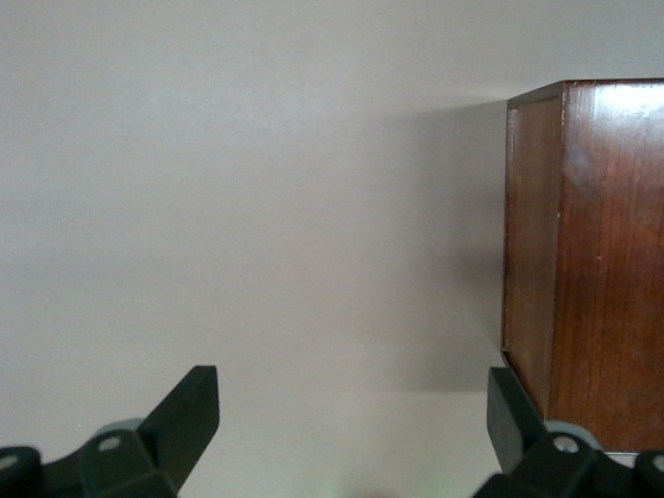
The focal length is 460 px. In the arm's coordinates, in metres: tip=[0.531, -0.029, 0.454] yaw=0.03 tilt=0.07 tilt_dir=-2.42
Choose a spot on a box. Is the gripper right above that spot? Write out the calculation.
Box: pixel (651, 262)
Where the gripper would land: (392, 219)
Gap right in the picture ≈ 0.234 m
Gap up in the picture ≈ -0.011 m
Picture right, in the arm's axes = (cos(yaw), sin(yaw)) = (cos(0.03), sin(0.03)) = (1.000, 0.030)
Picture up, in the arm's axes = (-sin(yaw), cos(yaw)) = (-0.030, 1.000)
Move = gap right × picture right + gap up × picture up = 0.234 × (1.000, 0.030) + (-0.011) × (-0.030, 1.000) = (0.234, -0.004) m
Target = tip + move = (0.531, -0.029) + (0.234, -0.004) = (0.765, -0.033) m
Length of the move = √(0.234² + (-0.004)²) = 0.234 m
Lined up (within 0.02 m)? 0.234 ≥ 0.02, so no
